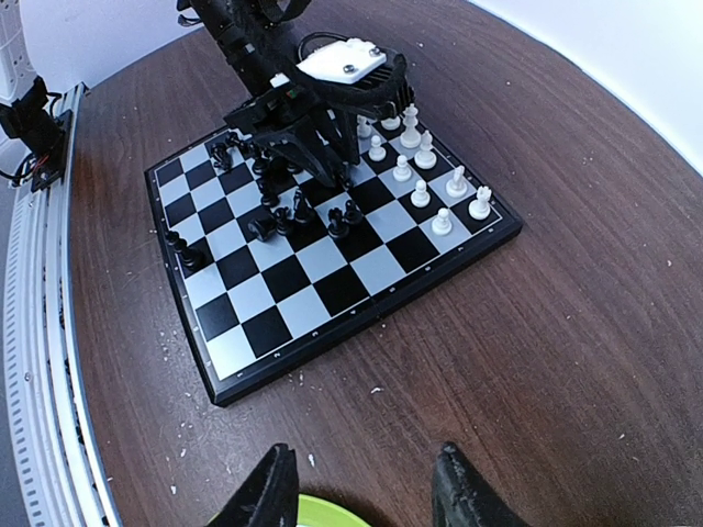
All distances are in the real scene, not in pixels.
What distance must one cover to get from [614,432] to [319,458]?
0.729ft

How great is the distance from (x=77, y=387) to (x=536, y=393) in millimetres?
400

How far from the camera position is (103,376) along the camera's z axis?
27.8cm

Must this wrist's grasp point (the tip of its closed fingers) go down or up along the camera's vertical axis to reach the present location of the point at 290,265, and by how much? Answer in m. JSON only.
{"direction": "up", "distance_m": 0.051}

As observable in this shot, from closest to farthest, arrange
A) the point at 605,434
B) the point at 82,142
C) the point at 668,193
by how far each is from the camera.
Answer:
the point at 605,434
the point at 668,193
the point at 82,142

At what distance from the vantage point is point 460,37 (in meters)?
0.460

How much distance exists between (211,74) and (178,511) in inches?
21.43

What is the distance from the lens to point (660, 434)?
0.205m

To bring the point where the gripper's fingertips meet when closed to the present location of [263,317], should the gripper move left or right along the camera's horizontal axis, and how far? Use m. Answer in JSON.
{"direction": "left", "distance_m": 0.072}

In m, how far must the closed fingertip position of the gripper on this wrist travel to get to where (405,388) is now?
0.169

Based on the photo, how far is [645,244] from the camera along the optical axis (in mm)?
282

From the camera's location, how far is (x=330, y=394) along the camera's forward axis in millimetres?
257

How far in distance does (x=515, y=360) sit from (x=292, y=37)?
0.953 feet

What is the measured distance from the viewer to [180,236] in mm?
317

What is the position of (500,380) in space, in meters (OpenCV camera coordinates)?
(0.104, 0.087, 0.248)

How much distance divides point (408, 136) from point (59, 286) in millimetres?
416

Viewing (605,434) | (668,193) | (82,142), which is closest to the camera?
(605,434)

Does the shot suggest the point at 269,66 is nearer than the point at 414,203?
Yes

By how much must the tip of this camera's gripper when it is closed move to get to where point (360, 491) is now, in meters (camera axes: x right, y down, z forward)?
(0.001, 0.103, 0.130)

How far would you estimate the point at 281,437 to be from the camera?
24.5cm

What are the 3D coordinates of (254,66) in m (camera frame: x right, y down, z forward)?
(-0.074, -0.140, 0.237)

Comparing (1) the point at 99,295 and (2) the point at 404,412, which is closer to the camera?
(2) the point at 404,412

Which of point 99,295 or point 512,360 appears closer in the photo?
point 512,360

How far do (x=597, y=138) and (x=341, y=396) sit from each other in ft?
1.248

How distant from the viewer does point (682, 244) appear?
277 mm

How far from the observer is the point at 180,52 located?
21.22 inches

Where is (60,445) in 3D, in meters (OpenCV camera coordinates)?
(-0.281, 0.175, 0.246)
